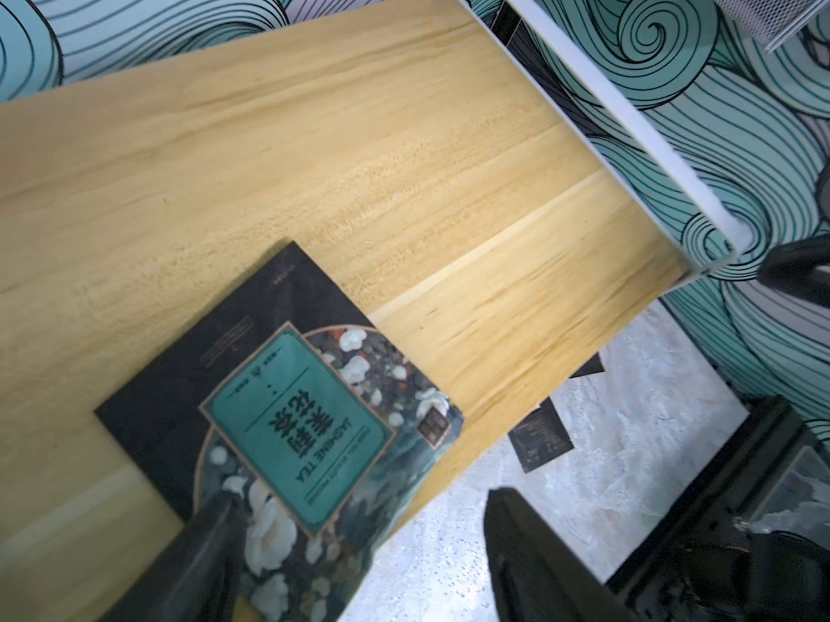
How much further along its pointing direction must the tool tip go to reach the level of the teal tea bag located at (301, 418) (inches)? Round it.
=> It's 1 inch.
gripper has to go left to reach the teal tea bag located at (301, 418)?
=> Yes.
